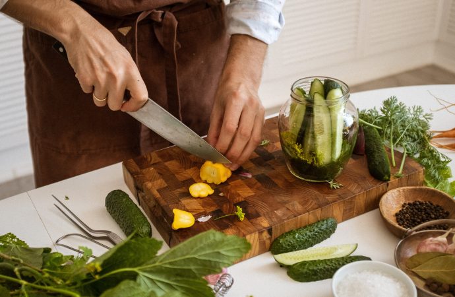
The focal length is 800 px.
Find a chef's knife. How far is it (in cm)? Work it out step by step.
Position in the image: (169, 127)
Edges: (53, 46), (229, 162)
Size in pixels = √((229 − 53)² + (162 − 46)²) = 211 px
Real size ≈ 30.6 cm
Distance = focal length × real size / size in pixels = 800 × 30.6 / 211 = 116.0 cm
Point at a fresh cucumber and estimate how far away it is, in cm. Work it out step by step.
Position in the image: (315, 254)
Edges: (275, 260), (356, 247)
Size in pixels = √((356 − 275)² + (260 − 247)²) = 82 px
Real size ≈ 10.8 cm
Distance = focal length × real size / size in pixels = 800 × 10.8 / 82 = 105.4 cm
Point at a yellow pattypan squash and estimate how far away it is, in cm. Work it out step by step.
Position in the image: (214, 172)
Edges: (200, 170), (230, 175)
Size in pixels = √((230 − 200)² + (175 − 170)²) = 30 px
Real size ≈ 4.4 cm
Distance = focal length × real size / size in pixels = 800 × 4.4 / 30 = 117.3 cm
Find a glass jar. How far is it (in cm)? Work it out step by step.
Position in the image: (318, 129)
Edges: (314, 181), (322, 76)
Size in pixels = √((322 − 314)² + (181 − 76)²) = 105 px
Real size ≈ 14.7 cm
Distance = focal length × real size / size in pixels = 800 × 14.7 / 105 = 112.0 cm
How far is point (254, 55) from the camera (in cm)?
128.3
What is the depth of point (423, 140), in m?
1.26
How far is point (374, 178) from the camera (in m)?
1.17
